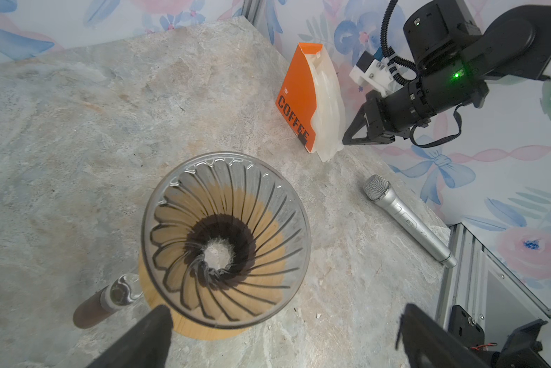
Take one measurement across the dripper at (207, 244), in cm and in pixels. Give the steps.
Actual size ≈ 10.7 cm
Endpoints: (140, 239), (310, 253)
Apparent size = sqrt((310 - 140)^2 + (253 - 239)^2) = 171 px
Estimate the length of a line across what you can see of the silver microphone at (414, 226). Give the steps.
Actual size ≈ 23.8 cm
Endpoints: (367, 179), (454, 266)
Apparent size = sqrt((454 - 367)^2 + (266 - 179)^2) = 123 px
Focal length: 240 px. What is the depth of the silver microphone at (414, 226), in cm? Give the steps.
Depth = focal length * actual size / apparent size = 240 * 23.8 / 123 = 46.4 cm
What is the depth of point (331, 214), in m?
0.43
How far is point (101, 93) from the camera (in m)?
0.35
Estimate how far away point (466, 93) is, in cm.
28.0
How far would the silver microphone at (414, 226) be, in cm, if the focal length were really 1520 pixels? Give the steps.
Depth = focal length * actual size / apparent size = 1520 * 23.8 / 123 = 294.1 cm
